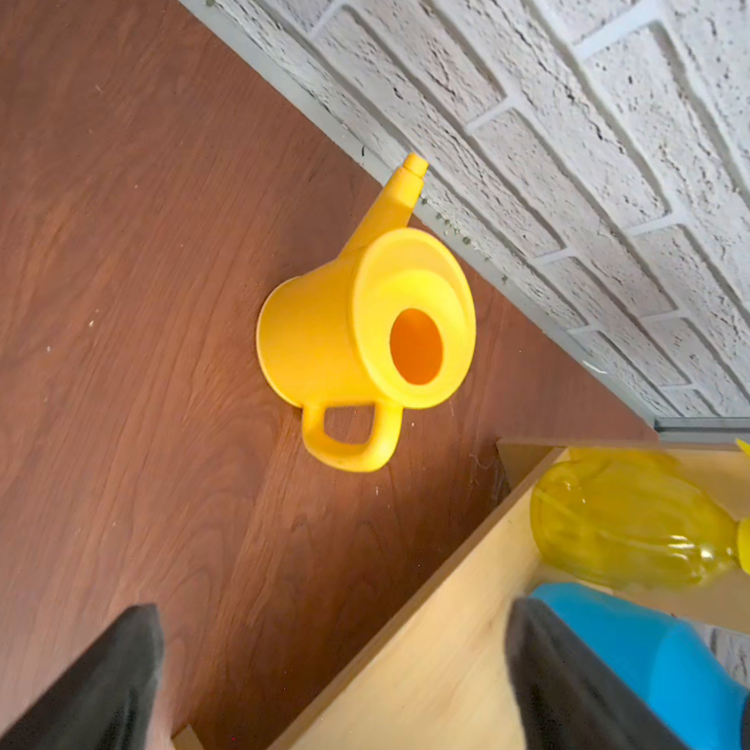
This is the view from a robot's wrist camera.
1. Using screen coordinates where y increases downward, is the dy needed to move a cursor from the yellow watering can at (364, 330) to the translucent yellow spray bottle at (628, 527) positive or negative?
positive
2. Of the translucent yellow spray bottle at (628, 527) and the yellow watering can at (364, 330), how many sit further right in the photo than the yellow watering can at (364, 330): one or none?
one
